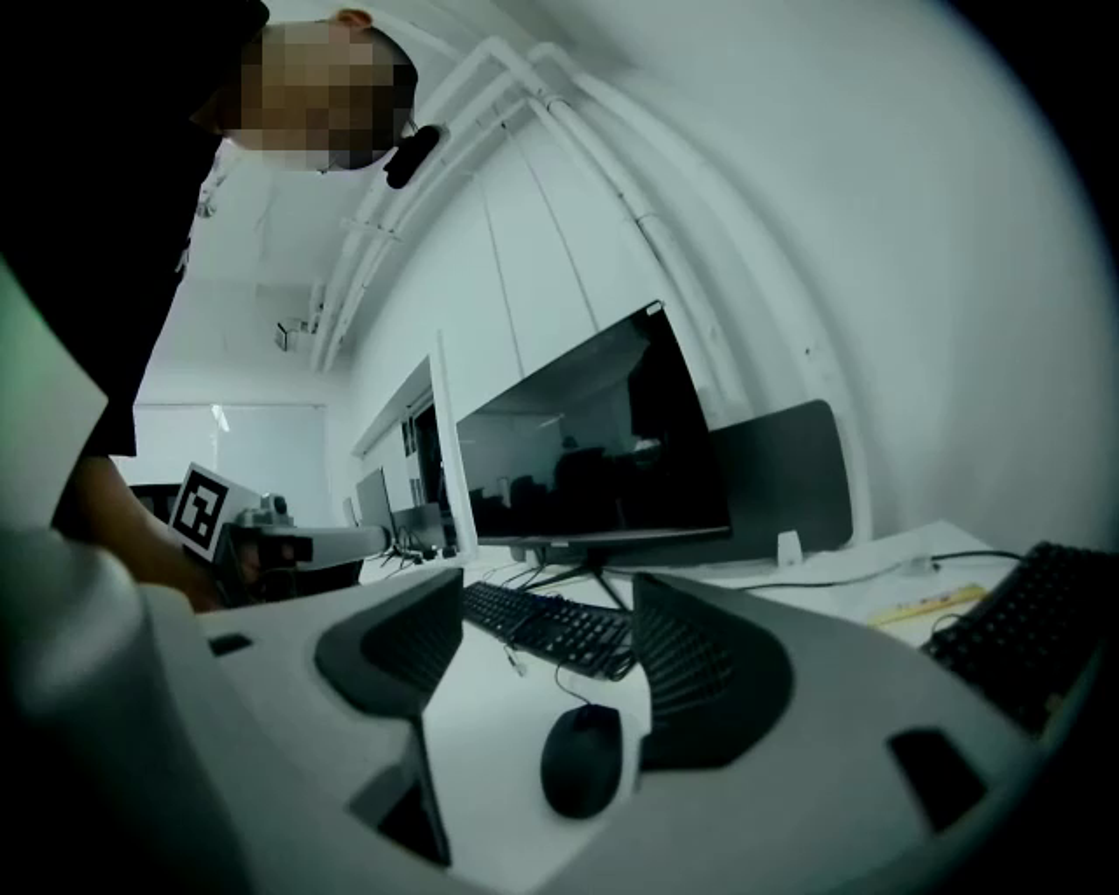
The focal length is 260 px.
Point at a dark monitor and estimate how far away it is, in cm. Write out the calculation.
Location: (597, 451)
Edges: (568, 353), (606, 544)
Size in pixels = √((606 - 568)² + (544 - 353)²) = 195 px
Physical size ≈ 35.4 cm
Depth = focal length · physical size / size in pixels = 260 · 35.4 / 195 = 47.2 cm
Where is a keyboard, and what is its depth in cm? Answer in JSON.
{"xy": [581, 638], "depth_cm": 30.5}
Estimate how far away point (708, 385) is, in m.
0.448
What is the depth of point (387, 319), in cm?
176.6
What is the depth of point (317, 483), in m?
2.193
